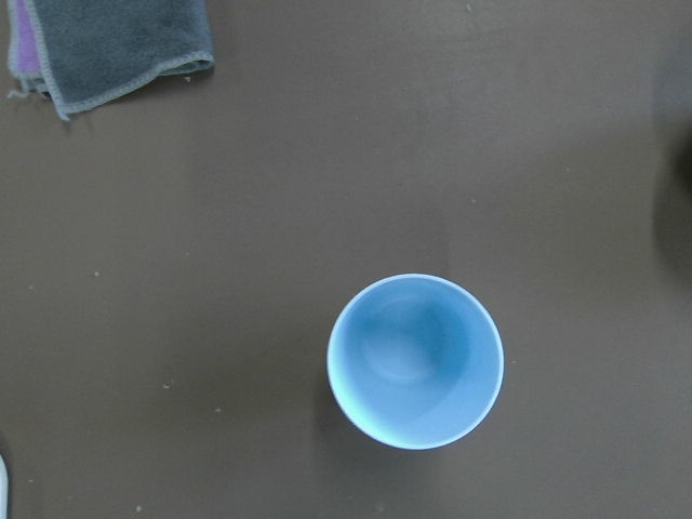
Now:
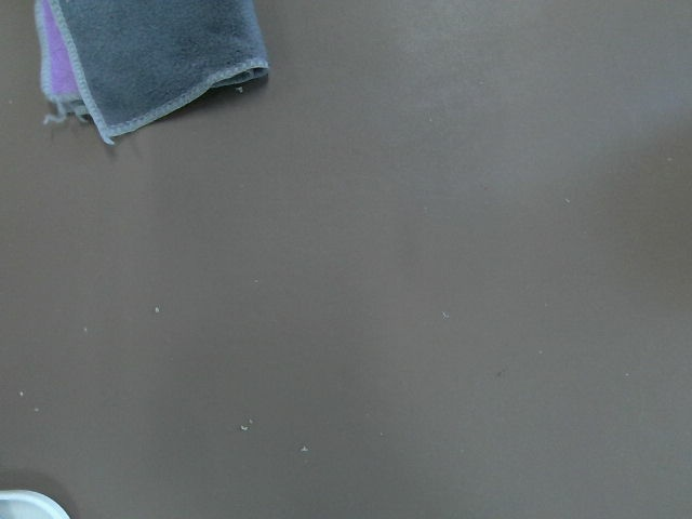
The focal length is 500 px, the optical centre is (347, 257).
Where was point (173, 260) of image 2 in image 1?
[115, 229]
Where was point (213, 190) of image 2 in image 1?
[156, 169]
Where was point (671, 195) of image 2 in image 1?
[568, 202]
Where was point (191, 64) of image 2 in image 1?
[143, 52]
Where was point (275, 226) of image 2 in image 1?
[209, 205]
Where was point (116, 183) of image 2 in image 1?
[69, 156]
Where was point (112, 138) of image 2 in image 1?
[69, 115]
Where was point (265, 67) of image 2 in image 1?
[209, 60]
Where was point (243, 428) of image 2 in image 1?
[165, 387]
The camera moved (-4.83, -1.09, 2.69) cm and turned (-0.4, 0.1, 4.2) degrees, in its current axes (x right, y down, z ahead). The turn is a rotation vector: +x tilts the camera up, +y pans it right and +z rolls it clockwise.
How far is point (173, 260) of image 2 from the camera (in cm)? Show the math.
Same point in image 1: (115, 229)
Lens distortion: small
Without the rotation = (115, 229) rotated by (0.4, -0.1, -4.2) degrees = (112, 243)
Shift in x = 112 - 173 = -61 px
Pixels from centre = 112 - 347 = -235 px
Depth = (focal length * move right - pixels from centre * move ahead) / shift = (500 * (-4.83) - (-235) * 2.69) / (-61) = (-2415 - (-632.15)) / (-61) = -1782.85 / (-61) = 29.2 cm
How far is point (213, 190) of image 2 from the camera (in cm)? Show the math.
Same point in image 1: (156, 169)
Lens distortion: small
Without the rotation = (156, 169) rotated by (0.4, -0.1, -4.2) degrees = (149, 180)
Shift in x = 149 - 213 = -64 px
Pixels from centre = 149 - 347 = -198 px
Depth = (focal length * move right - pixels from centre * move ahead) / shift = (500 * (-4.83) - (-198) * 2.69) / (-64) = (-2415 - (-532.62)) / (-64) = -1882.38 / (-64) = 29.4 cm
